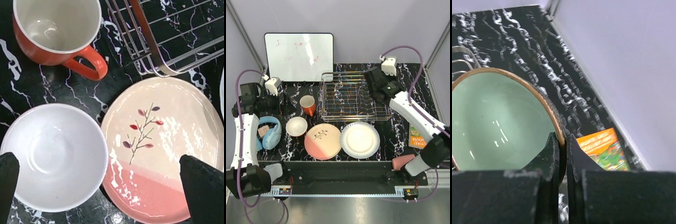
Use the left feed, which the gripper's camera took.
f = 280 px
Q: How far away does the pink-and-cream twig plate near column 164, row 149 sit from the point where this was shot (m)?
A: 0.401 metres
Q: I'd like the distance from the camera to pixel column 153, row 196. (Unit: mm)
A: 390 millimetres
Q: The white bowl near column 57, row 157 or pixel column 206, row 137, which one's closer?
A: the white bowl near column 57, row 157
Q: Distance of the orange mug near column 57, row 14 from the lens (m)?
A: 0.329 metres
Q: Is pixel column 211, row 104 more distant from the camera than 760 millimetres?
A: no
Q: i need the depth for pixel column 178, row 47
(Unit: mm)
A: 427 millimetres
